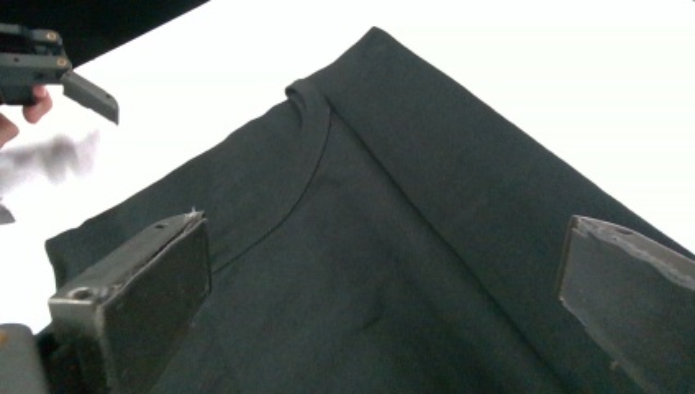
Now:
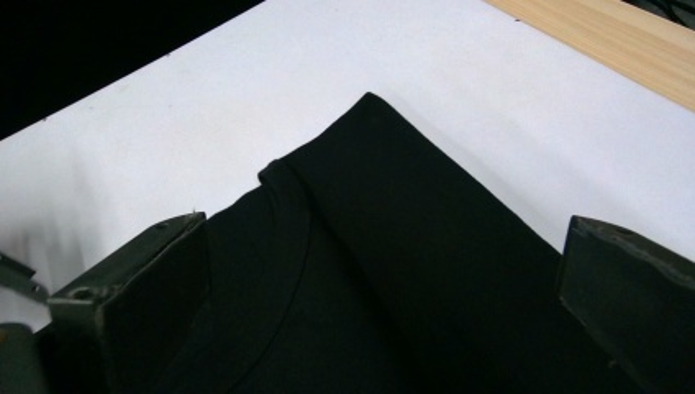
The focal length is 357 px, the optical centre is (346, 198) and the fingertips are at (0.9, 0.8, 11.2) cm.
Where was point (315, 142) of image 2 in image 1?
[333, 65]
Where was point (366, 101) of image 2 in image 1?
[372, 34]
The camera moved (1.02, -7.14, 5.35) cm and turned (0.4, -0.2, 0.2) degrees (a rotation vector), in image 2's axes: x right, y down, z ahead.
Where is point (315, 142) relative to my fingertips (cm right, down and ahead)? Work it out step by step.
In image 1: (333, 65)
Lens distortion: small
With the camera's turn undone = (333, 65) rotated by (-0.4, 0.2, -0.2) degrees = (334, 68)
Parallax in y = 68 - 142 = -74 px
Pixels from centre = 68 - 198 = -130 px
Depth = (focal length * move down - pixels from centre * move ahead) / parallax = (357 * (-7.14) - (-130) * 5.35) / (-74) = (-2548.98 - (-695.5)) / (-74) = -1853.48 / (-74) = 25.0 cm
Right of the camera = (x - centre x) * depth / focal length = (315 - 346) * 25.0 / 357 = -2.2 cm
Down from the camera = (y - centre y) * depth / focal length = (142 - 198) * 25.0 / 357 = -3.9 cm
Offset = (right, down, depth) - fingertips = (-2.2, -3.9, 25.0) - (0.9, 0.8, 11.2) = (-3.1, -4.7, 13.8) cm
Between the fingers? no
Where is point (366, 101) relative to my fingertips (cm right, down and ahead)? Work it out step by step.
In image 1: (372, 34)
Lens distortion: small
With the camera's turn undone = (372, 34) rotated by (-0.4, 0.2, -0.2) degrees = (373, 37)
Parallax in y = 37 - 101 = -64 px
Pixels from centre = 37 - 198 = -161 px
Depth = (focal length * move down - pixels from centre * move ahead) / parallax = (357 * (-7.14) - (-161) * 5.35) / (-64) = (-2548.98 - (-861.35)) / (-64) = -1687.63 / (-64) = 26.4 cm
Right of the camera = (x - centre x) * depth / focal length = (366 - 346) * 26.4 / 357 = 1.5 cm
Down from the camera = (y - centre y) * depth / focal length = (101 - 198) * 26.4 / 357 = -7.2 cm
Offset = (right, down, depth) - fingertips = (1.5, -7.2, 26.4) - (0.9, 0.8, 11.2) = (0.6, -8.0, 15.2) cm
Between the fingers? no
